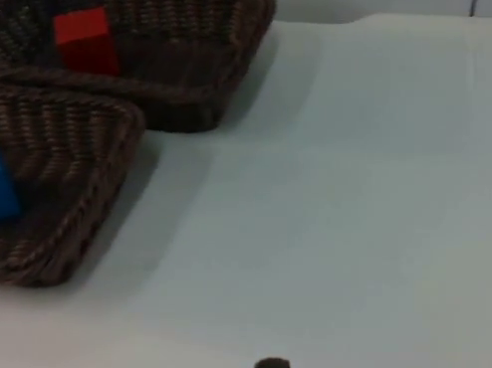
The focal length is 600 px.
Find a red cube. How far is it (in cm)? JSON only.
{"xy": [85, 43], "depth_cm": 58.8}
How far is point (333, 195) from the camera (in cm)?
53.9
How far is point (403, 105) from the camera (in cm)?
61.8
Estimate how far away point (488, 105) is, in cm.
61.4
